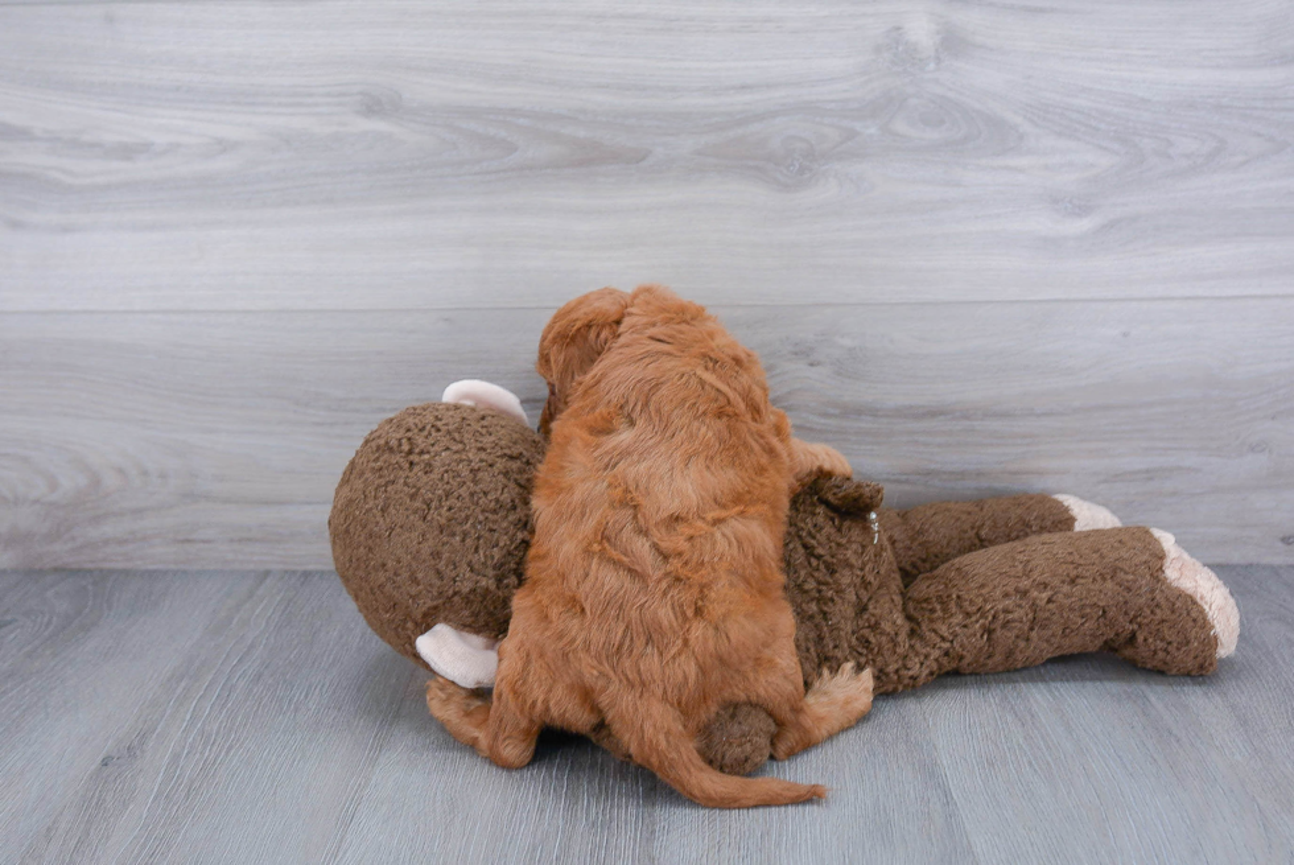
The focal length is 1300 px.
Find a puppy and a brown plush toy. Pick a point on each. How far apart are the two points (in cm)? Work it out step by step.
Puppy: at (658, 555), depth ≈ 67.3 cm
Brown plush toy: at (837, 572), depth ≈ 76.6 cm
Offset in the image plane ≈ 10.9 cm
Depth offset = 76.6 − 67.3 = 9.3 cm
Total distance = √(offset in the image plane² + depth offset²) = √(10.9² + 9.3²) = 14.3 cm
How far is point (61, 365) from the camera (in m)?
0.913
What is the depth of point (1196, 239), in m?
0.845
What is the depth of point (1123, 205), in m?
0.841
